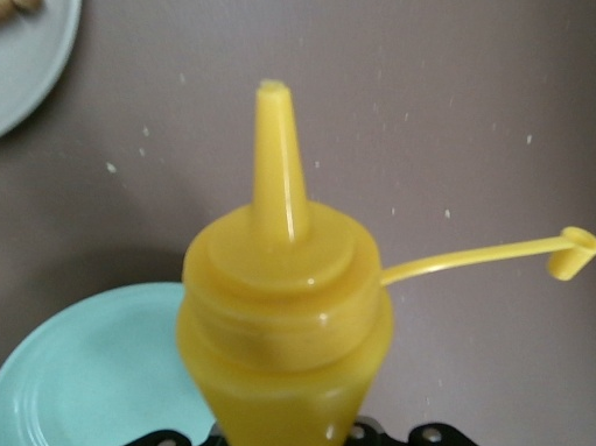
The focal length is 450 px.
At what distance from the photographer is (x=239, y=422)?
10.4 cm

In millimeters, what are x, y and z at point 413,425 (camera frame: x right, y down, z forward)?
(104, 183, 395)

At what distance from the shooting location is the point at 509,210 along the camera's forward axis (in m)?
0.358

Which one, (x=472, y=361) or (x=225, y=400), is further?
(x=472, y=361)

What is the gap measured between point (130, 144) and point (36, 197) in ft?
0.198

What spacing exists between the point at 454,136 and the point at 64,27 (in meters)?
0.252

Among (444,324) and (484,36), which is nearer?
(484,36)

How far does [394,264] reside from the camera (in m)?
0.345

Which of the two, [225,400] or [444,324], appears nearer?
[225,400]

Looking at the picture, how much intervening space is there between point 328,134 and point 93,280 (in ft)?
0.578

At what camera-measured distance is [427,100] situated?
0.315 meters

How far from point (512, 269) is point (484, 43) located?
0.187 metres

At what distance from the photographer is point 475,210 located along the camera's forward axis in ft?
1.147

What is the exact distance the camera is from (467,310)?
375 mm

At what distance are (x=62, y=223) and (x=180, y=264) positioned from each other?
0.238 feet

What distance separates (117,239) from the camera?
0.286 meters

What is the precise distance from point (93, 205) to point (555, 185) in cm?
34.9

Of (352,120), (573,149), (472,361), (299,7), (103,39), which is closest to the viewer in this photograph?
(103,39)

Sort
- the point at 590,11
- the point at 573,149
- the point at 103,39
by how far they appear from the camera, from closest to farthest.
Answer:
the point at 103,39 < the point at 590,11 < the point at 573,149

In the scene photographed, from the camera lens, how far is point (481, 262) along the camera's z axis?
14.37 inches

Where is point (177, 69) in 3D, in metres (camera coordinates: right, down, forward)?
(-0.070, -0.090, 0.270)

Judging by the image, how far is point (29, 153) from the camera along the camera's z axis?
0.263 m

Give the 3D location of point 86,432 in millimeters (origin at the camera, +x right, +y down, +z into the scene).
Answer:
(-143, 143, 310)
